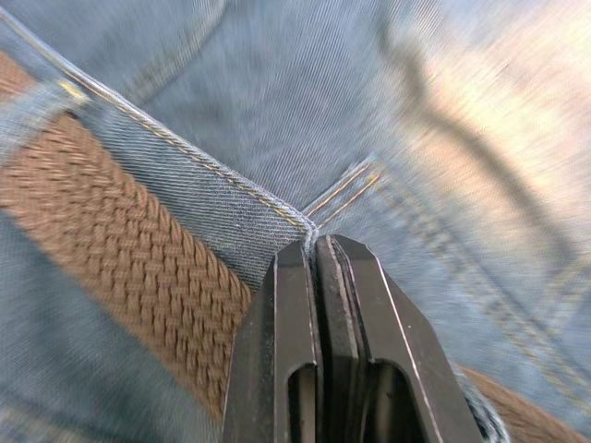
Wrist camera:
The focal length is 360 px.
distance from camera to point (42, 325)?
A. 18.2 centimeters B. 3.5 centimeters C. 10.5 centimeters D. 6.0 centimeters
C
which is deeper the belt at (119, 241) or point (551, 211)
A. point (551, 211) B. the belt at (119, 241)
A
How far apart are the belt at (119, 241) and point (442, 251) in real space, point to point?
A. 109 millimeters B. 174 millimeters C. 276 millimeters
A
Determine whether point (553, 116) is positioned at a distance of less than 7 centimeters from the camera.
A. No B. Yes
A
